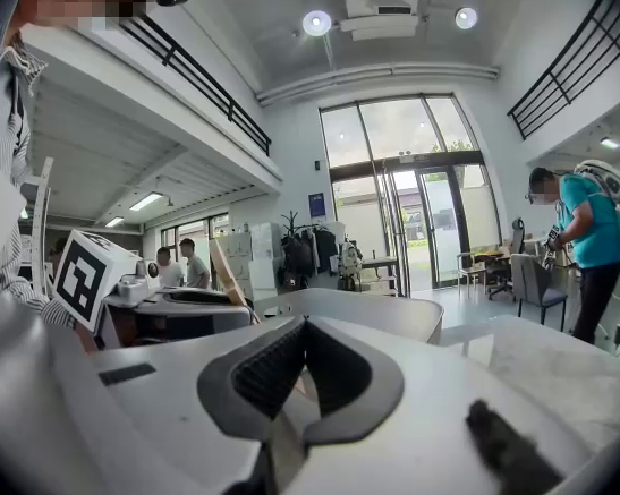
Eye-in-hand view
Between the point at (459,270) and the point at (300,108), the one lying at greater depth is the point at (300,108).
Seen from the camera, the point at (417,262) lies at a depth of 3.1 m.
For the point at (203,110) versus the point at (367,159), closer to the camera is the point at (203,110).
The distance between the camera and the point at (378,121) comes out to 3.2 m.
